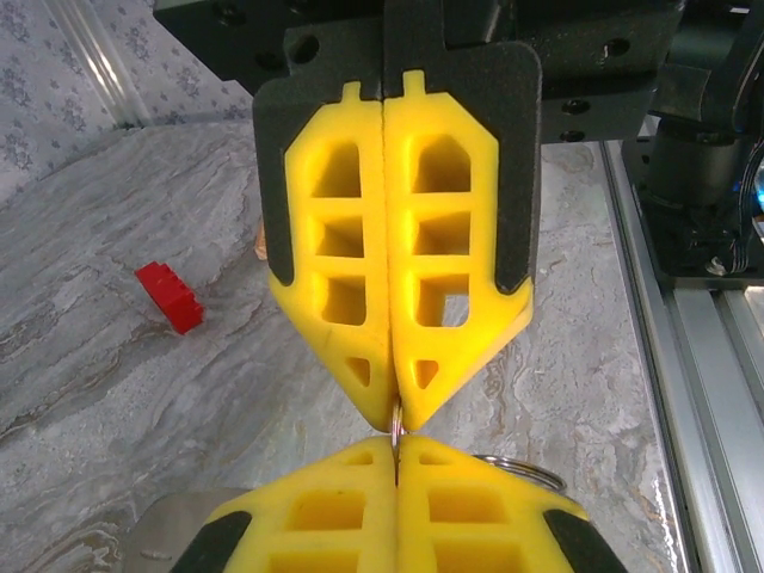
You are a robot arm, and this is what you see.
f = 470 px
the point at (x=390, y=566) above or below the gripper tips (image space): below
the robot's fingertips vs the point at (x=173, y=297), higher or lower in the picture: lower
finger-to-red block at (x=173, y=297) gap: 30 cm
